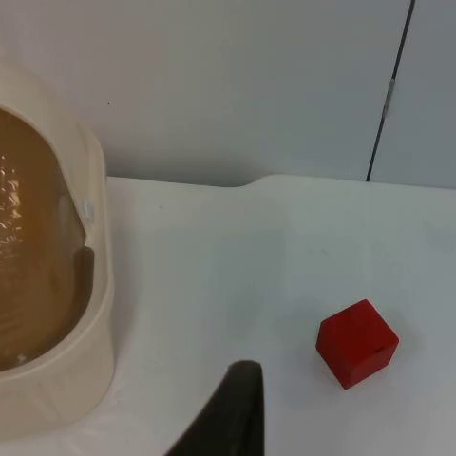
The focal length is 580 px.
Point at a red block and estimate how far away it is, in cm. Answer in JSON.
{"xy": [356, 341], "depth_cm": 49.9}
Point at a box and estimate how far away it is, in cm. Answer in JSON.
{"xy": [78, 360], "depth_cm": 41.4}
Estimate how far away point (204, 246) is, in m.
0.62
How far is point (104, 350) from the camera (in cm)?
46.3
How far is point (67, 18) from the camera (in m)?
0.55
